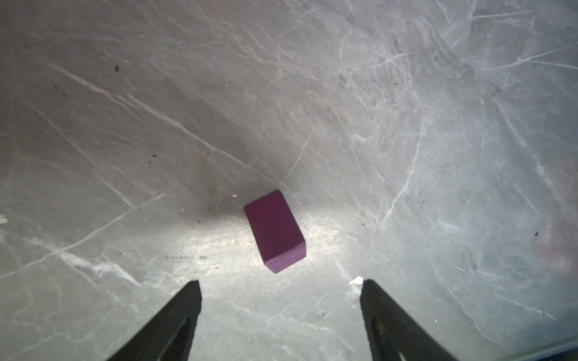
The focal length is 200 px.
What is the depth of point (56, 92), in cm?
11.7
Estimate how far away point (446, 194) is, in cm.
18.5
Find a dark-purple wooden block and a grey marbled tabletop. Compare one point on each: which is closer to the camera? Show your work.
Dark-purple wooden block: at (275, 231), depth ≈ 13.5 cm
Grey marbled tabletop: at (406, 125), depth ≈ 16.6 cm
Depths: 13.5 < 16.6
Answer: dark-purple wooden block
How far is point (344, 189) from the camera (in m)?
0.163
